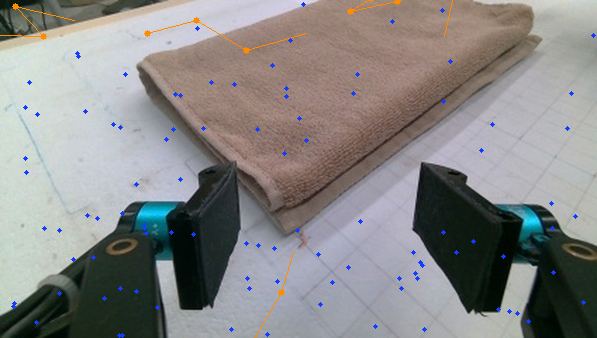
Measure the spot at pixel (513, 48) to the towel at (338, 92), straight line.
about 8.4in
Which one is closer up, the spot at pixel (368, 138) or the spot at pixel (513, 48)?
the spot at pixel (368, 138)
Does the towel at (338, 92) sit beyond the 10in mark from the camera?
no
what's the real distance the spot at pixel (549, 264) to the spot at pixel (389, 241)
about 4.2in
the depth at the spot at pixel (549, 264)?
about 2.4in
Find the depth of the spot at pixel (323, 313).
about 5.6in
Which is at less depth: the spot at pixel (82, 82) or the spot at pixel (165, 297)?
the spot at pixel (165, 297)
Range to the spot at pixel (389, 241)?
about 6.6in
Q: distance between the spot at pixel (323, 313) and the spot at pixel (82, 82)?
about 11.0in
